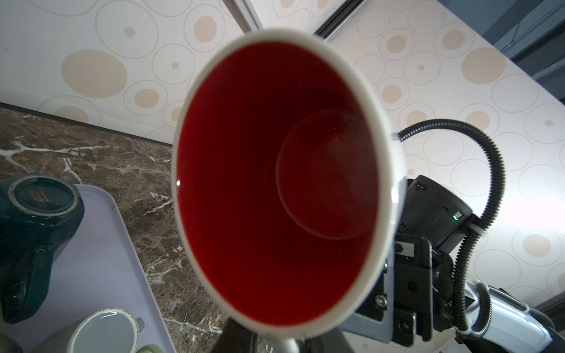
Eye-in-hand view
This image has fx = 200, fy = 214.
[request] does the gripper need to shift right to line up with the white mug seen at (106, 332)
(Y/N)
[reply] N
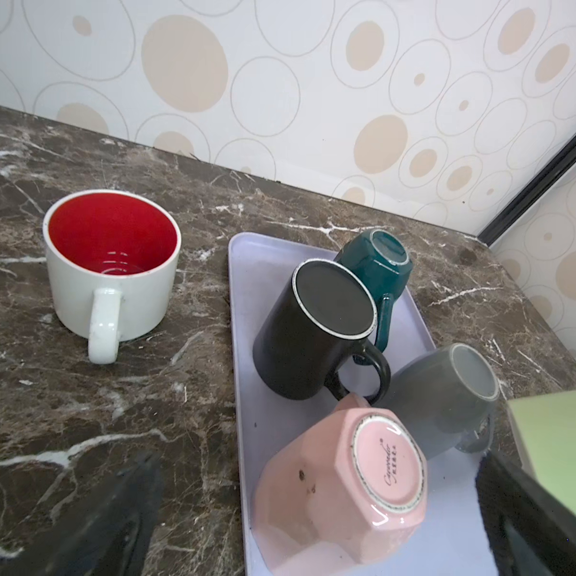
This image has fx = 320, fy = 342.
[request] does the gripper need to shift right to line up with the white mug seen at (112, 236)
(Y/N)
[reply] N
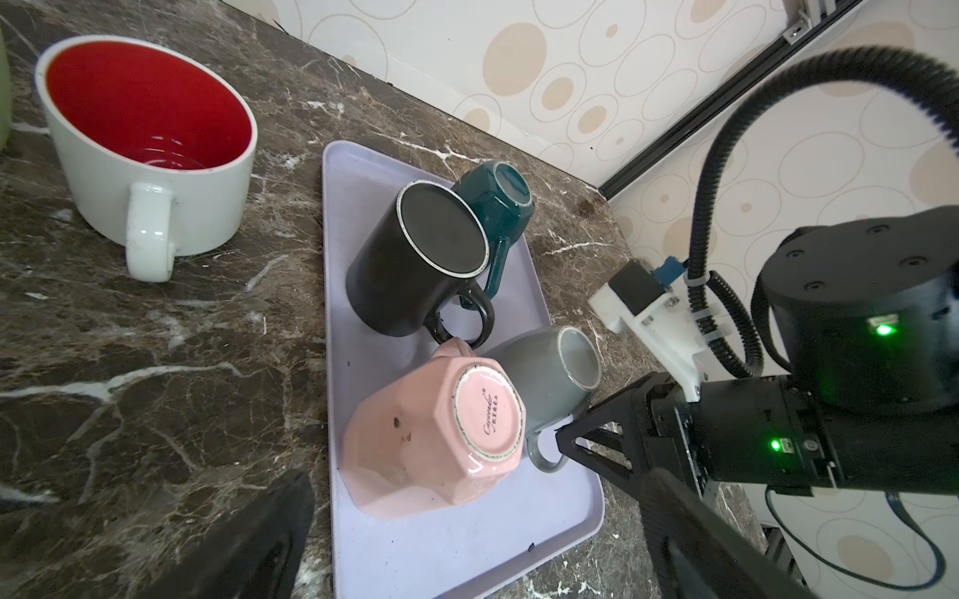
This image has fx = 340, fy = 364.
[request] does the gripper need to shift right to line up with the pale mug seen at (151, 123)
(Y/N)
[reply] N
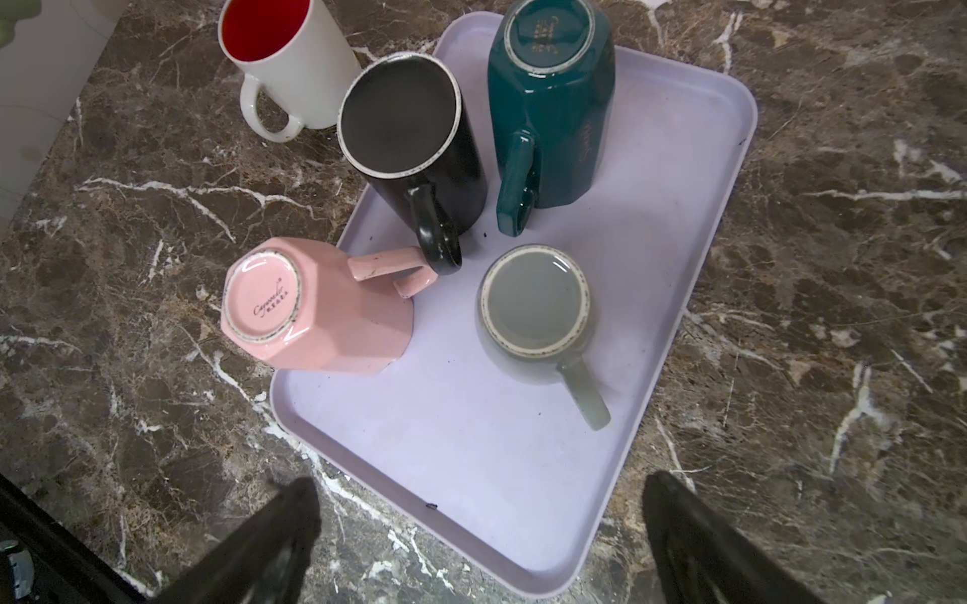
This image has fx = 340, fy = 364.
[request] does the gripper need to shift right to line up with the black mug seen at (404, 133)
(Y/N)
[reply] N
